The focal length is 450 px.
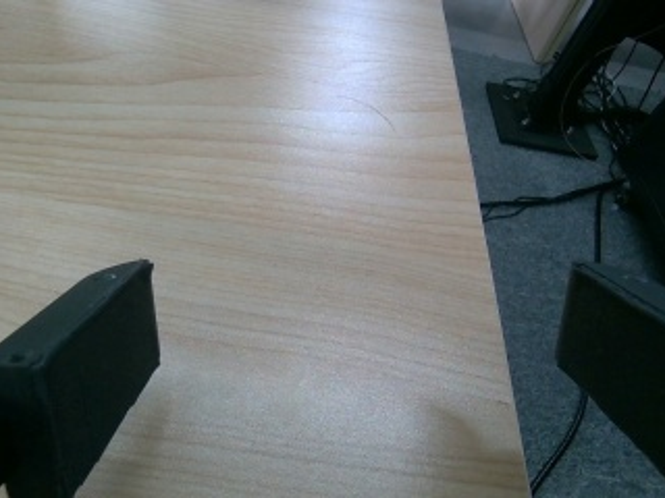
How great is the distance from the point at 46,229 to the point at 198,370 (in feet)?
0.206

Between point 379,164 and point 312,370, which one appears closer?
point 312,370

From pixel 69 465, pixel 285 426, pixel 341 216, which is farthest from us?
pixel 341 216

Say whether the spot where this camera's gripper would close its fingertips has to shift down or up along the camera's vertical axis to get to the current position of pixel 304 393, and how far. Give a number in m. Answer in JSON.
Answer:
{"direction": "down", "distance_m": 0.029}

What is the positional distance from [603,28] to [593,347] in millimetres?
1355

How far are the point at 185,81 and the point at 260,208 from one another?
72 mm

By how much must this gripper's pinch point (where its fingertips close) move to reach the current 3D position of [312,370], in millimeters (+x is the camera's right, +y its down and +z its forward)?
(-11, 24, 2)

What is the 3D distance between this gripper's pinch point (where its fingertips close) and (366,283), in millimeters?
22

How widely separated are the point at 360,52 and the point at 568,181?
1234mm

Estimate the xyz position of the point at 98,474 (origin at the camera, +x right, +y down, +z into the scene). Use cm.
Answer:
(-4.9, 4.7, 9.2)

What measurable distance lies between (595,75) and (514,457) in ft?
5.215

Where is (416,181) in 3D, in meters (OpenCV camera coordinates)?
(0.030, -0.024, 0.164)

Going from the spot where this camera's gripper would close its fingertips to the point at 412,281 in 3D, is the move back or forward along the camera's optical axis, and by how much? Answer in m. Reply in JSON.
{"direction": "forward", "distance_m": 0.024}

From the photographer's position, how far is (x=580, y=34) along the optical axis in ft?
3.863

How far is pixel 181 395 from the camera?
10.5 centimetres

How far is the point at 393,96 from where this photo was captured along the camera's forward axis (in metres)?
0.195

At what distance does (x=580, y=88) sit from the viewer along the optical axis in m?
1.276

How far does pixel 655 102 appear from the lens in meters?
1.399

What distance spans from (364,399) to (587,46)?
1.369 m

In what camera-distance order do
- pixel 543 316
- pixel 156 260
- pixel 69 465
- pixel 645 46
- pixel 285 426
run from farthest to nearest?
pixel 645 46, pixel 543 316, pixel 156 260, pixel 285 426, pixel 69 465

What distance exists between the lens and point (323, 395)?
111mm

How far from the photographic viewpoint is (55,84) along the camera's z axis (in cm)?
16.4

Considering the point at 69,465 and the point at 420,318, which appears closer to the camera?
the point at 69,465

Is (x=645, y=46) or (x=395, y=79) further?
(x=645, y=46)

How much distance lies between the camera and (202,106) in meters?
0.170

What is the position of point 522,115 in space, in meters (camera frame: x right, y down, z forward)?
(0.574, -0.405, 1.379)

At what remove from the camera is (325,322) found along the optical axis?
124 millimetres
